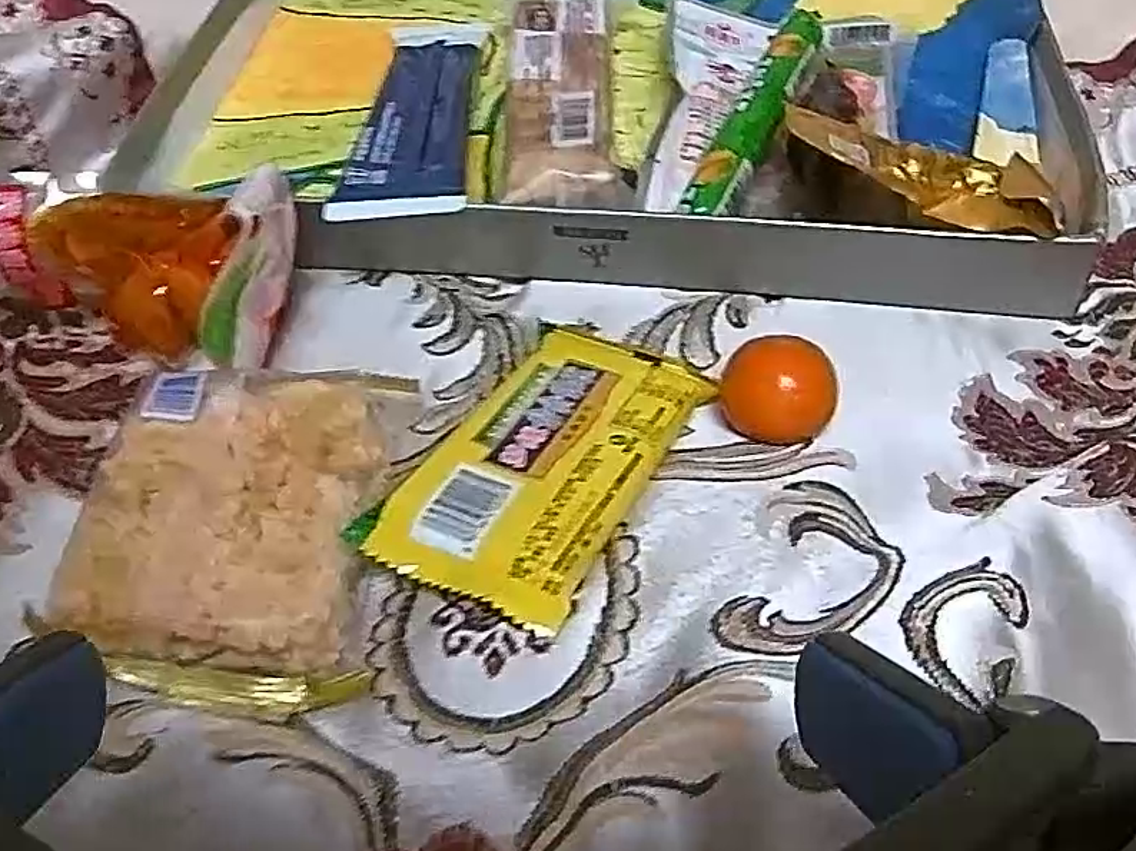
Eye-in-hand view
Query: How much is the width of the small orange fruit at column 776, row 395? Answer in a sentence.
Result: The width across the small orange fruit at column 776, row 395 works out to 0.033 metres.
